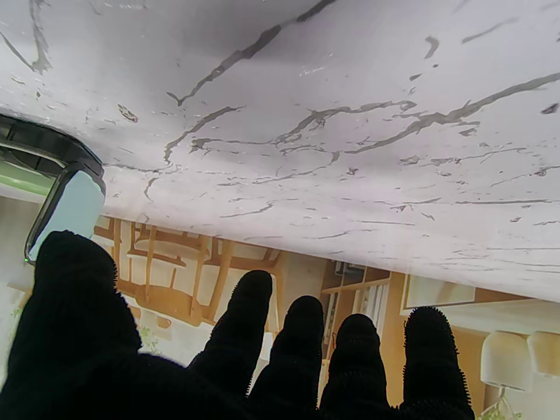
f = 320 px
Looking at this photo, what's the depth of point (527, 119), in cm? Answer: 9.4 cm.
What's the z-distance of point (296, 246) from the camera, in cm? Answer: 44.1 cm.
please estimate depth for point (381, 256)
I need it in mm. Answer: 372 mm.
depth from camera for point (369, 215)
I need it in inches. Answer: 8.9 in.
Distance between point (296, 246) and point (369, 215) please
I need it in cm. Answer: 22.4 cm.
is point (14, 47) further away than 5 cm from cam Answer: Yep.
